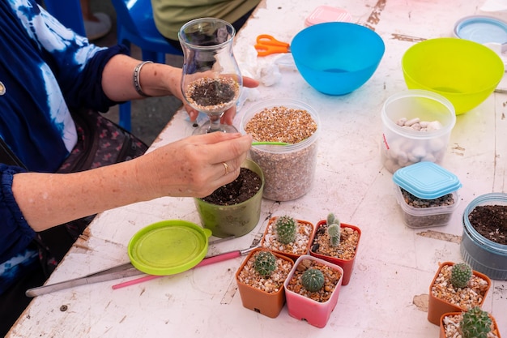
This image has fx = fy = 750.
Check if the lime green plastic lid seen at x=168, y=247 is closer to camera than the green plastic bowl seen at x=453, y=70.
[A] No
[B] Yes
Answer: B
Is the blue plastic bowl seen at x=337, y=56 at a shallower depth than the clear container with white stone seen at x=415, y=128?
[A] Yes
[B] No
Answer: B
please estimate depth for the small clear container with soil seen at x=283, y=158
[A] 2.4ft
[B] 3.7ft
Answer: B
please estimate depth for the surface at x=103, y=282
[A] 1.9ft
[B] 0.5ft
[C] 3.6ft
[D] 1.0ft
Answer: C
